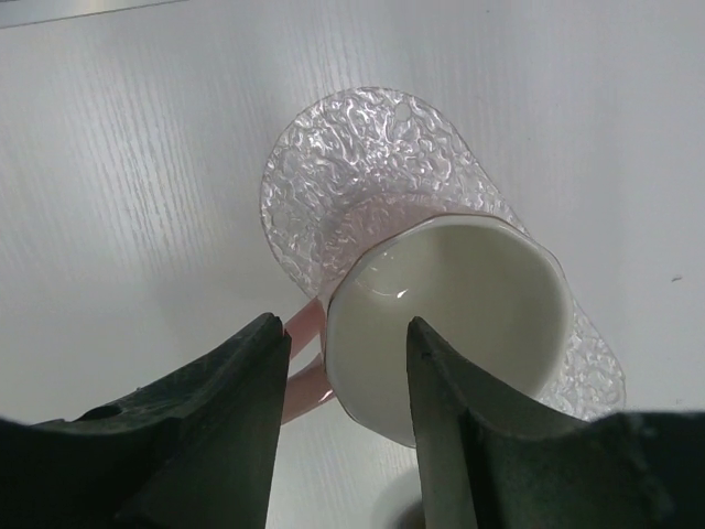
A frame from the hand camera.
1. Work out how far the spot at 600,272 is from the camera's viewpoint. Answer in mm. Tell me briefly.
286mm, roughly.
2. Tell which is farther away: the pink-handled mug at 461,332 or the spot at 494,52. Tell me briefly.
the spot at 494,52
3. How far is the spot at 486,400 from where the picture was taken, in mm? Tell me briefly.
Somewhere near 81mm.
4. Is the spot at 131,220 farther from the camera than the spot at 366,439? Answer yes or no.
No
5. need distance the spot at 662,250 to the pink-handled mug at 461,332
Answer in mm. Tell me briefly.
174mm
